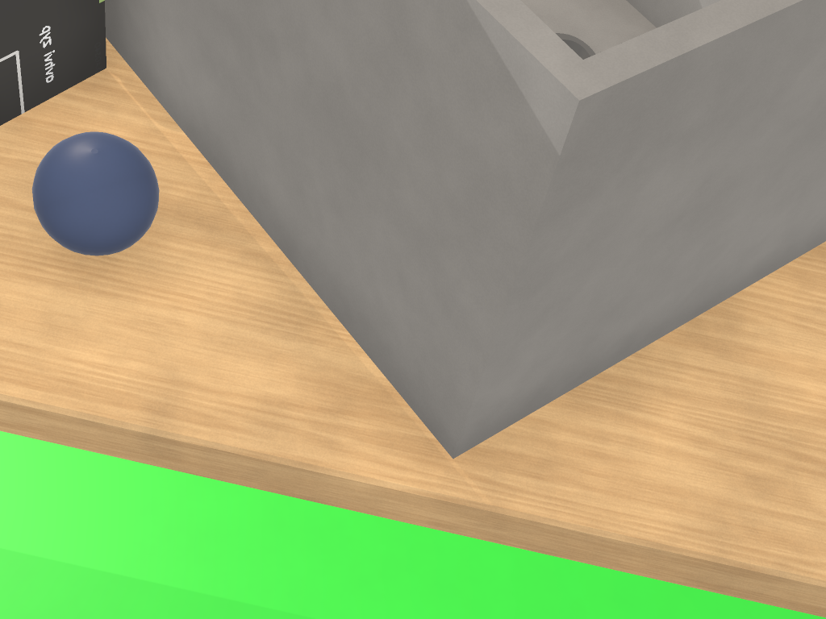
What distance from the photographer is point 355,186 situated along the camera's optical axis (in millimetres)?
566

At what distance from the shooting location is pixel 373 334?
610mm

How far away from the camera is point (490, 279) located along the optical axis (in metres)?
0.511

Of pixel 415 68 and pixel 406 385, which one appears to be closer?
pixel 415 68

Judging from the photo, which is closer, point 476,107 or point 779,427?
point 476,107

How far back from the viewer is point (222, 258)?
0.645m

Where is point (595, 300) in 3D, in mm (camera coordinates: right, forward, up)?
(76, 564, 4)

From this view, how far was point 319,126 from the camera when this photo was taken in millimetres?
571

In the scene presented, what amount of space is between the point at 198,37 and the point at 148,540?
0.935m

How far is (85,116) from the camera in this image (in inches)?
27.01

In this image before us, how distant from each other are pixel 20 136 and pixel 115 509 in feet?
2.873

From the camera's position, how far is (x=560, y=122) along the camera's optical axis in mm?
437

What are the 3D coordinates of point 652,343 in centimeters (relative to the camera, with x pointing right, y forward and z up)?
(11.7, 65.5, -1.7)

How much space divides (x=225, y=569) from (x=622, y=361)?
905mm

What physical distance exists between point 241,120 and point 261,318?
0.093 m

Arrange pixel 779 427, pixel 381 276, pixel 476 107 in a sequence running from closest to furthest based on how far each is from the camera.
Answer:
pixel 476 107, pixel 381 276, pixel 779 427

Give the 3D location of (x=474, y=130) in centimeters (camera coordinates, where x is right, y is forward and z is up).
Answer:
(2.2, 47.8, 6.3)

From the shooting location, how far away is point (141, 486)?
4.931 feet

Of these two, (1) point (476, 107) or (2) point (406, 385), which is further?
(2) point (406, 385)

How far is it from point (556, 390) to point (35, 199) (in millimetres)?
250

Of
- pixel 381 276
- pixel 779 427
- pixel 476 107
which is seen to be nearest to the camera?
pixel 476 107

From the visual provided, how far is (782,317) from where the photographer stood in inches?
26.72

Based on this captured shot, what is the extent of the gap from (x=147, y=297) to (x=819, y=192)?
32.3 centimetres
